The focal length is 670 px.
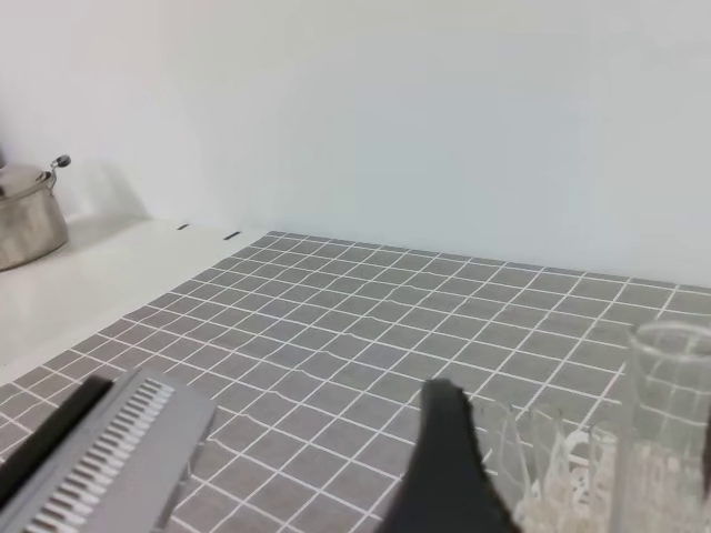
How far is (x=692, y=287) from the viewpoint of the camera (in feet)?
2.24

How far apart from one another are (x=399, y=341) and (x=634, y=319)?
227 mm

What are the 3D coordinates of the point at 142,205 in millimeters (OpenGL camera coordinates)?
(-371, 147, -1254)

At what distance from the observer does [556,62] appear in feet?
2.19

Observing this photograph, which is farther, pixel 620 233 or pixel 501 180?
pixel 501 180

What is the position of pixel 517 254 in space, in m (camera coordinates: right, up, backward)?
(0.207, 0.037, -0.806)

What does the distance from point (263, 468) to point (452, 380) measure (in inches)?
7.29

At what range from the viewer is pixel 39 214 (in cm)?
113.9

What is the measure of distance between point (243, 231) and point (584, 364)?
0.64 m

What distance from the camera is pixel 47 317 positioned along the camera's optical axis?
92.0 centimetres

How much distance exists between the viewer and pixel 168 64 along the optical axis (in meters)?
1.02

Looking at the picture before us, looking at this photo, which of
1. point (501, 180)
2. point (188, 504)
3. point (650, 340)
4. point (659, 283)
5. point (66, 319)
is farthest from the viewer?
point (66, 319)

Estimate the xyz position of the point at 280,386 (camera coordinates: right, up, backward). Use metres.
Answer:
(-0.061, -0.099, -0.658)

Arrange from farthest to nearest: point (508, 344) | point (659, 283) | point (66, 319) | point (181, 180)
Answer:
point (181, 180)
point (66, 319)
point (659, 283)
point (508, 344)

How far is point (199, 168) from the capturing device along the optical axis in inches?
43.04

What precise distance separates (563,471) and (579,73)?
422mm

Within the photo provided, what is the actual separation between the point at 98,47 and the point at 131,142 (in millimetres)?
160

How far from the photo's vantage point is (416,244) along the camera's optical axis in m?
0.89

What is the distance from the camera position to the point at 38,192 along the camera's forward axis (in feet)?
3.72

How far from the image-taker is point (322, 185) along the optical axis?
37.20 inches

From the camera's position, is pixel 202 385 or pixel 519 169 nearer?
pixel 202 385

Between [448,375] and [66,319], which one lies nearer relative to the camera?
[448,375]

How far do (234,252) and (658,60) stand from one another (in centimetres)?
62.1
